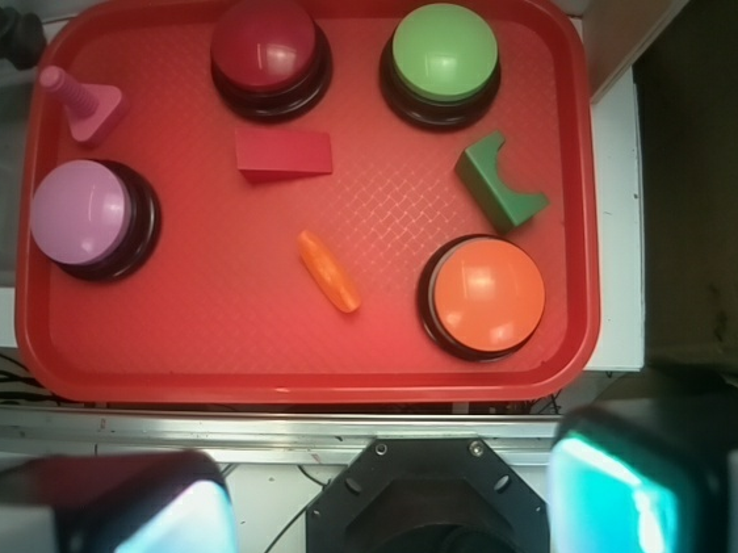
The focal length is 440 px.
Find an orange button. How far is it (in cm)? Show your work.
Position in the image: (487, 288)
Endpoints: (489, 237), (489, 352)
Size in the image = 352 - 237 = 115 px
Physical size ~ 7.2 cm
Distance = focal length * physical size / size in the image = 440 * 7.2 / 115 = 27.5 cm
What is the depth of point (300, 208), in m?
0.295
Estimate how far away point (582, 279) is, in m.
0.291
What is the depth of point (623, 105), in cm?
31.4
